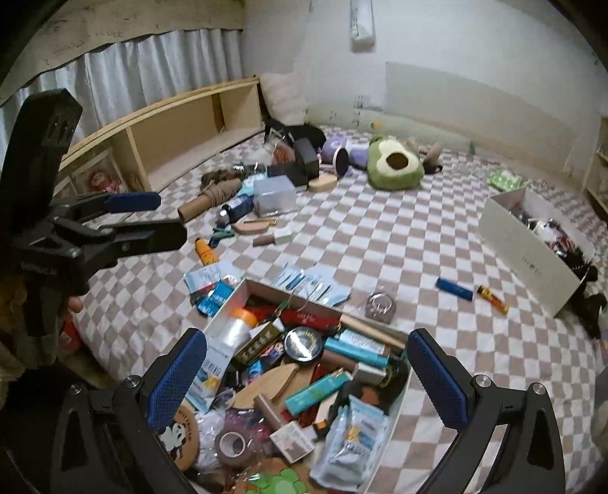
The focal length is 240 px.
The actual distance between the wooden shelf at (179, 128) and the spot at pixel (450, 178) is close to 1179 millimeters.
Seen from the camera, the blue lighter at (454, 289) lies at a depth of 366 millimeters.
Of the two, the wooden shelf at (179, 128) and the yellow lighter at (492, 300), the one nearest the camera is the yellow lighter.
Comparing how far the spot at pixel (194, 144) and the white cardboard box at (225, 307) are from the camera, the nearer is the white cardboard box at (225, 307).
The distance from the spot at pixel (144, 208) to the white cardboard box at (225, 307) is 189 millimeters.
